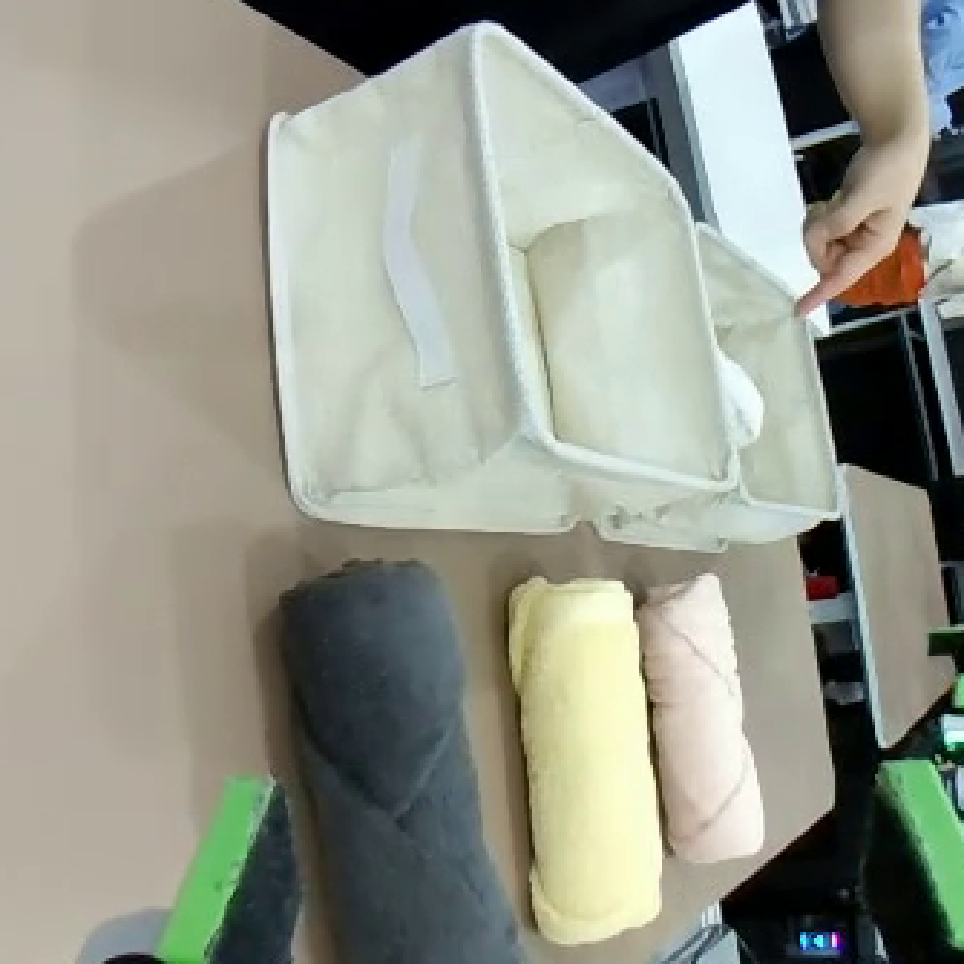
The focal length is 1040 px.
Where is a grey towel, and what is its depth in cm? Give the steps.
Location: (398, 792)
Edge pixels: (310, 820), (477, 785)
Size in the image = sqrt((477 - 310)**2 + (820 - 785)**2) = 171 px
Actual size ~ 7.5 cm
Distance from the camera = focal length * actual size / size in the image = 1040 * 7.5 / 171 = 45.6 cm
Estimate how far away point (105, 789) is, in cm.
35.5
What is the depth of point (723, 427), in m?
0.67
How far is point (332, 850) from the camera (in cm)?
42.4
